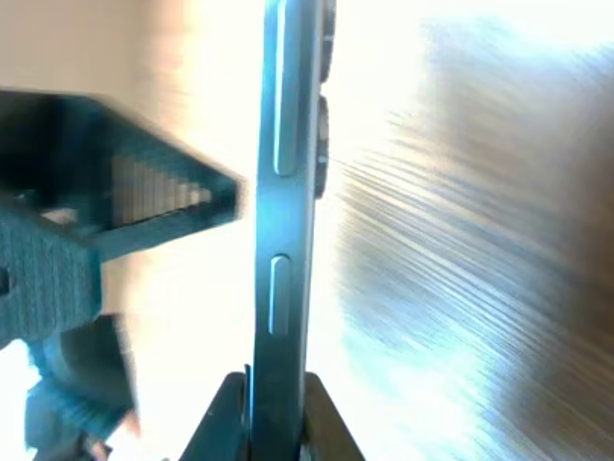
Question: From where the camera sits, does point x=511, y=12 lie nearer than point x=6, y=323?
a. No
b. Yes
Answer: a.

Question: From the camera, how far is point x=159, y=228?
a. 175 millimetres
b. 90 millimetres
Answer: a.

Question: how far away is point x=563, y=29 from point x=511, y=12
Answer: 19 millimetres

